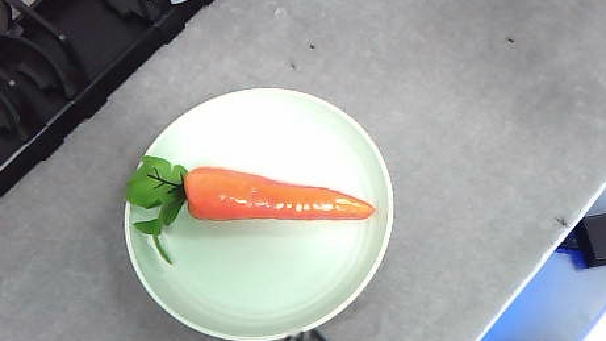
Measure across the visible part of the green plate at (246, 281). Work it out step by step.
Actual size ≈ 19.8 cm
Edges: (218, 336), (302, 94)
Apparent size = √((302 - 218)² + (336 - 94)²) = 256 px
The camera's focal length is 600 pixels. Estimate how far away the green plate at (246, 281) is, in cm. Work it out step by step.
Depth = focal length × actual size / apparent size = 600 × 19.8 / 256 = 46.4 cm
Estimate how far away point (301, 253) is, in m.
0.450
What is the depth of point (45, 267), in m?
0.464
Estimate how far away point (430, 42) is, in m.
0.502
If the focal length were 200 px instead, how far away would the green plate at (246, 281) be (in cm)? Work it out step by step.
Depth = focal length × actual size / apparent size = 200 × 19.8 / 256 = 15.5 cm
